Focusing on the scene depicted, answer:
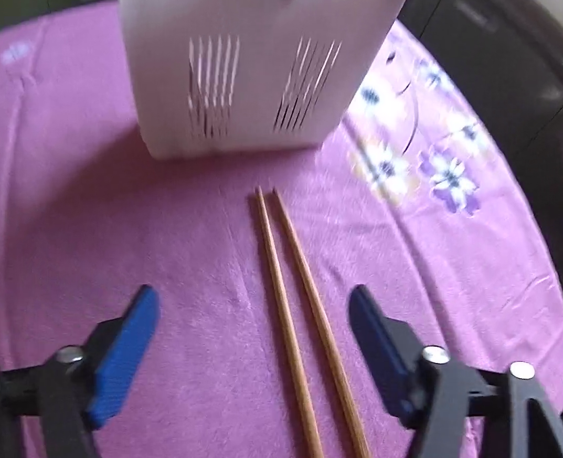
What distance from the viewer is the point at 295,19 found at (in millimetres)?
126

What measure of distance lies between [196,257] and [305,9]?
0.145 meters

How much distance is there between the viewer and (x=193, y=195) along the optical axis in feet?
0.656

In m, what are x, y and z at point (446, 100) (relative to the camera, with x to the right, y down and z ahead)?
(0.196, -0.145, 0.320)

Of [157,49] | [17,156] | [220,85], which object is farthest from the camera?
[17,156]

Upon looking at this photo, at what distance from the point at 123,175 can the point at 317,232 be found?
0.440 feet

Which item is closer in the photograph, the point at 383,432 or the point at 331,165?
the point at 383,432

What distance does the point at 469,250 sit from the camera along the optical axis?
0.235 meters

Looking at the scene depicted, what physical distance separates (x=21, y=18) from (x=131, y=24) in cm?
169.7

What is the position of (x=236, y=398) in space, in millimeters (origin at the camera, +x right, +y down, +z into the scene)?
(-23, 92, 157)

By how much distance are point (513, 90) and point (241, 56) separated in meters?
0.777

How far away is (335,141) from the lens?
0.809ft

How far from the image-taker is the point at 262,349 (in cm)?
17.2

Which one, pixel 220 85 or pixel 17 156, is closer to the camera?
pixel 220 85

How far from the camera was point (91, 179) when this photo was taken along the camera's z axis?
187mm

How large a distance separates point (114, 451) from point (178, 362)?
68 millimetres

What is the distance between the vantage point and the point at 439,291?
21.3cm

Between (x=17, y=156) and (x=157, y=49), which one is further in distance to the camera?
(x=17, y=156)

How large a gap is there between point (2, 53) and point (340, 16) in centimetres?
35.6

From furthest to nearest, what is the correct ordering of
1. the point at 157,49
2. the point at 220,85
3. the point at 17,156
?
the point at 17,156 > the point at 220,85 > the point at 157,49

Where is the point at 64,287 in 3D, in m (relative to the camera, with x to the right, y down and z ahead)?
(-0.125, 0.036, 0.156)

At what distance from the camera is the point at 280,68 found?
155 millimetres

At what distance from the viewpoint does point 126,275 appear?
16.9cm
